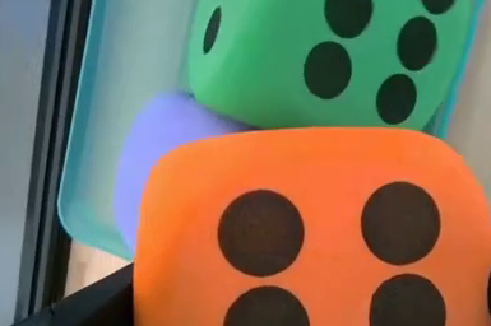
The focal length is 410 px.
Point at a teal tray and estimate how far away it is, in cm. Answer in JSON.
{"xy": [133, 65], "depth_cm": 28.1}
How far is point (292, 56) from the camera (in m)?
0.120
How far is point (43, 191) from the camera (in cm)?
30.3
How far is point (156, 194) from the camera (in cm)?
8.5
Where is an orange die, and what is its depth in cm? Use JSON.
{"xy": [314, 262], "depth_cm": 8.5}
